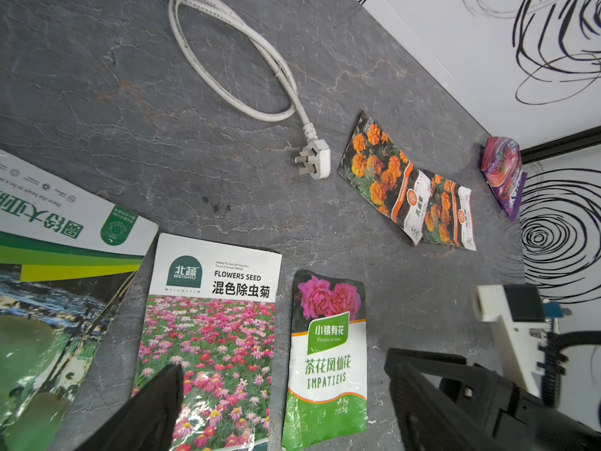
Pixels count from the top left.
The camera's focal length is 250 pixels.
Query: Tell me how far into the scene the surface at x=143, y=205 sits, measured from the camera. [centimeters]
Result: 18cm
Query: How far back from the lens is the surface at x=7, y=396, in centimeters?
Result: 13cm
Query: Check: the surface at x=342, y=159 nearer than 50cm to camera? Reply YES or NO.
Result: YES
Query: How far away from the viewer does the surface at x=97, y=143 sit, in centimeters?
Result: 17cm
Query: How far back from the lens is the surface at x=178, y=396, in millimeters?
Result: 89mm
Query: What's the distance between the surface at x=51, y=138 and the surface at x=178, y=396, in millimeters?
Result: 180mm
